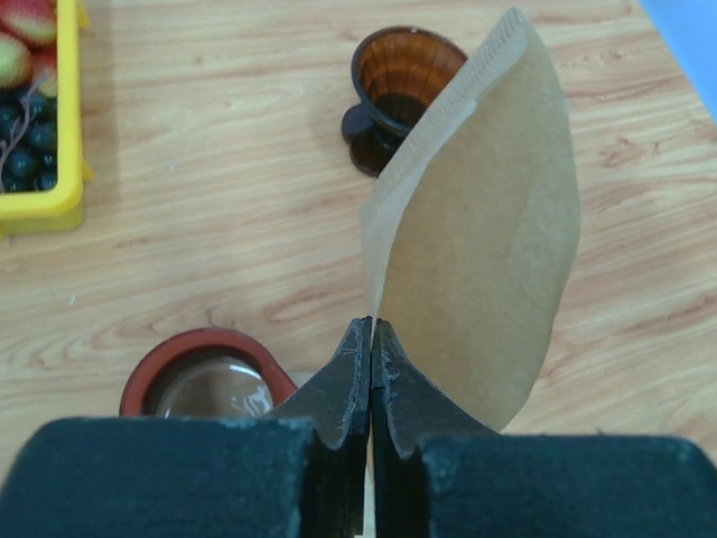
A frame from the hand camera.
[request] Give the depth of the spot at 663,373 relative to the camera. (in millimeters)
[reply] 414 millimeters.
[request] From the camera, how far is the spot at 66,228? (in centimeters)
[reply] 35.8 centimeters.
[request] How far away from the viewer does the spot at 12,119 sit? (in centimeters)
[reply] 33.5 centimeters.
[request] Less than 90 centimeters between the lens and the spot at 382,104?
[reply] Yep.
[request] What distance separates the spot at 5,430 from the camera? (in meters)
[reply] 0.310 meters.
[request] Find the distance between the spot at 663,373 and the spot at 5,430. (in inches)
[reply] 19.8 inches.
